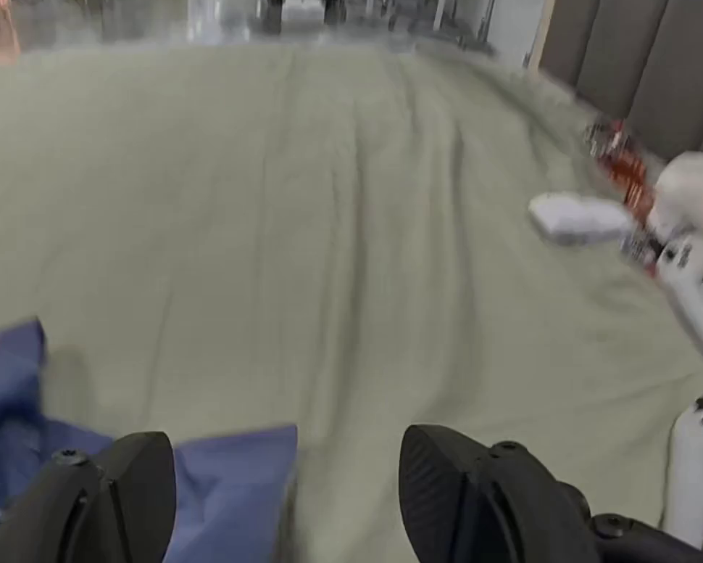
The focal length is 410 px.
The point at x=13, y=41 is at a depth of 242.3 centimeters.
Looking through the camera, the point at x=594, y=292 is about 31.6 centimeters away.
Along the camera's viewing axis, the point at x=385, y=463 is 20.2 centimeters out.
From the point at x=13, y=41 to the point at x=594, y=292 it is 442.2 centimeters.
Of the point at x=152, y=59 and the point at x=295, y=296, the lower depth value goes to the point at x=295, y=296.
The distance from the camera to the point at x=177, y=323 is 23.8 centimeters.
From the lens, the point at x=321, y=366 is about 23.6 centimeters away.
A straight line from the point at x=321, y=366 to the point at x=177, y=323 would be 9.2 centimeters long.
